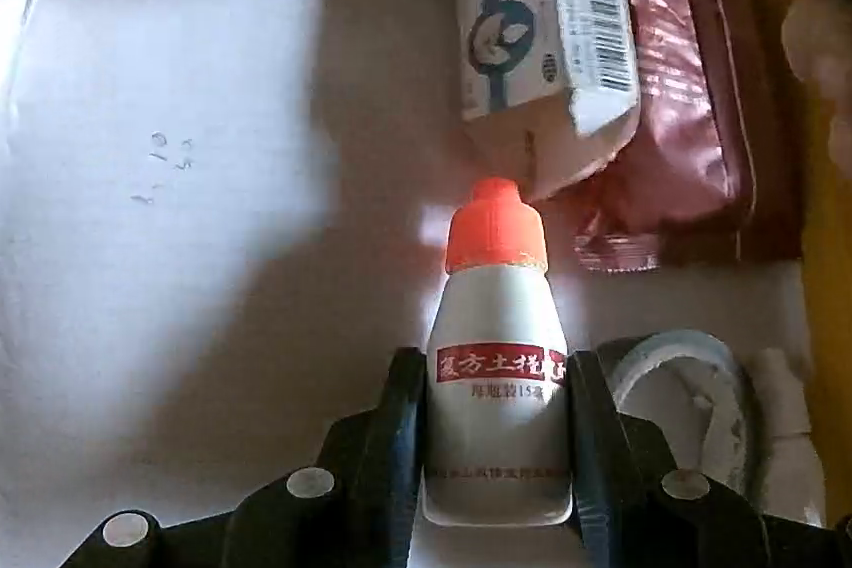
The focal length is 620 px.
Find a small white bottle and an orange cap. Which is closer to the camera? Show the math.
Small white bottle: pixel (497, 467), depth ~ 9.9 cm
Orange cap: pixel (497, 227), depth ~ 12.0 cm
Comparison: 9.9 < 12.0
Answer: small white bottle
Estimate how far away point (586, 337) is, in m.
0.148
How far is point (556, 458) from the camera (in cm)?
10.2
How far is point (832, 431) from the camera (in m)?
0.157
